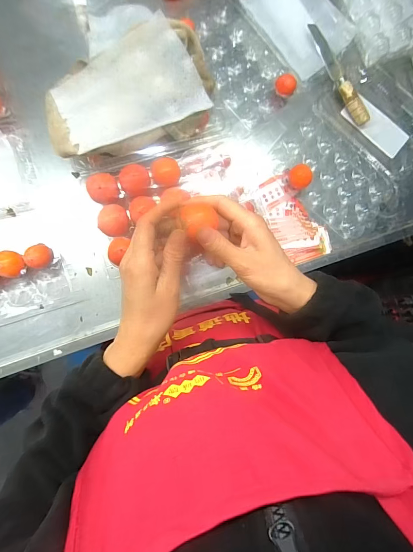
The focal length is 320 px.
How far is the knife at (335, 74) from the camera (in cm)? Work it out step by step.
Edges: (309, 23), (365, 125)
Physical size across the line of sight ≈ 21.5 cm
Apparent size = √((365 − 309)² + (125 − 23)²) = 116 px
Depth = focal length × physical size / apparent size = 320 × 21.5 / 116 = 59.3 cm
